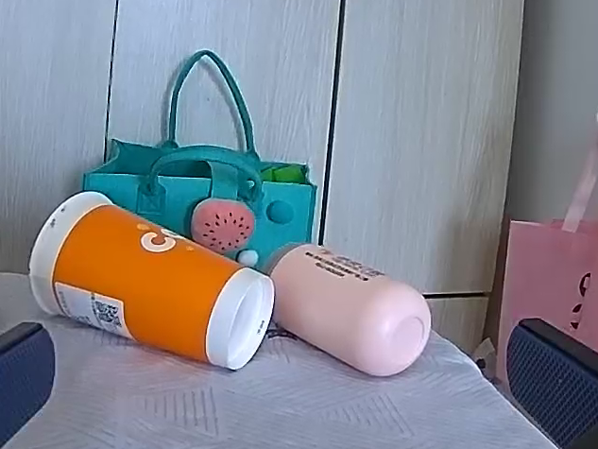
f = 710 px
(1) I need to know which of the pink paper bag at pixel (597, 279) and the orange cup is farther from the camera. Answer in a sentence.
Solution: In terms of distance to the camera, between the pink paper bag at pixel (597, 279) and the orange cup the larger belongs to the pink paper bag.
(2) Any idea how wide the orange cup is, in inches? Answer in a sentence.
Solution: The width of the orange cup is 2.7in.
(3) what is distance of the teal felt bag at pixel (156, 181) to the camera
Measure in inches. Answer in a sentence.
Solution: In camera coordinates, the teal felt bag at pixel (156, 181) has a depth of 32.3in.
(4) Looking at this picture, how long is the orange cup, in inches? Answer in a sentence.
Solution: Lengthwise, the orange cup comes in at around 5.9in.
